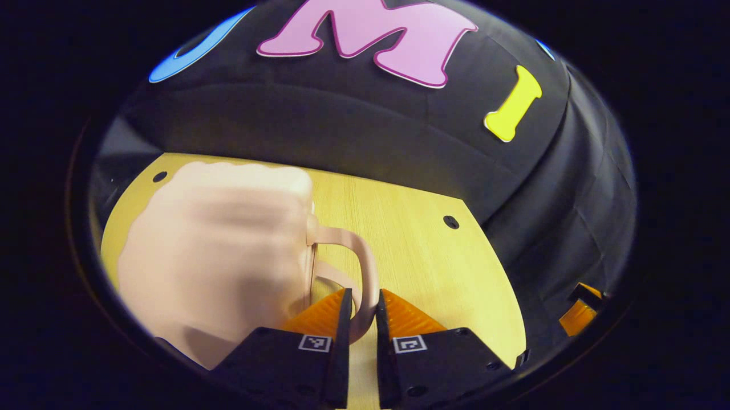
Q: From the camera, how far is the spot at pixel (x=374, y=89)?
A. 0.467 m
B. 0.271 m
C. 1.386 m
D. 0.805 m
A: B
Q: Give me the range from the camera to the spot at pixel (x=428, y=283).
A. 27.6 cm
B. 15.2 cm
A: A
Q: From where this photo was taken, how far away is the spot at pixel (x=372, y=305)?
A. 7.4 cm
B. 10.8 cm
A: B
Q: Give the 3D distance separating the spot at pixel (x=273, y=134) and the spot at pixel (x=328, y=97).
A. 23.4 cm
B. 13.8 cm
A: B
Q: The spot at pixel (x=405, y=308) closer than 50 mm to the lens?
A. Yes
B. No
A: B
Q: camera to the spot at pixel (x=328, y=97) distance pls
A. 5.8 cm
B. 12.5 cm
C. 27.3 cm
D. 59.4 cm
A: C
